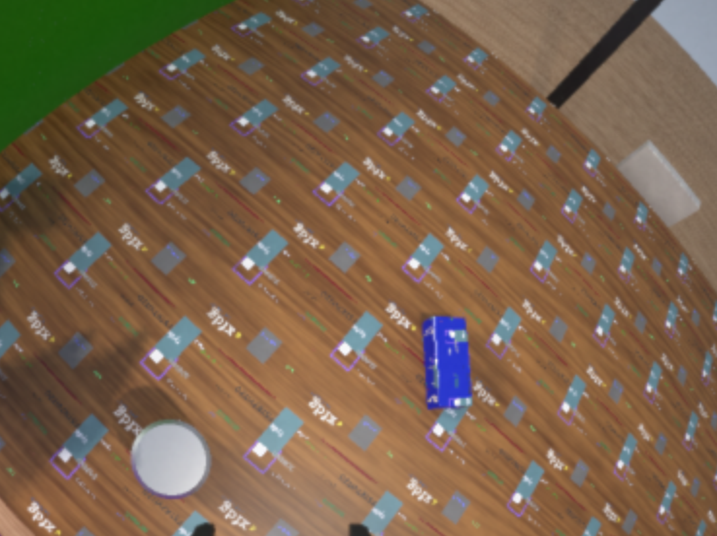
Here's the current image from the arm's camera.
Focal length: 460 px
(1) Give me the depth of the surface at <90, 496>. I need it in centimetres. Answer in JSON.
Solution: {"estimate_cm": 38}
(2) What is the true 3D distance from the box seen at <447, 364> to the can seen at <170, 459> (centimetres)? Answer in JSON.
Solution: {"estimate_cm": 33}
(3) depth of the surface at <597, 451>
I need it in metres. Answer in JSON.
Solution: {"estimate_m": 0.59}
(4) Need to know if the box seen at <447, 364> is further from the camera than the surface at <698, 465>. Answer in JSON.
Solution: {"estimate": false}
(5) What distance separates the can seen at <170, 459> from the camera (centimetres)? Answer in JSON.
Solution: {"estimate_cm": 32}
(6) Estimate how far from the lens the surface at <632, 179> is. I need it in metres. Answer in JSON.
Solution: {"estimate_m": 1.30}
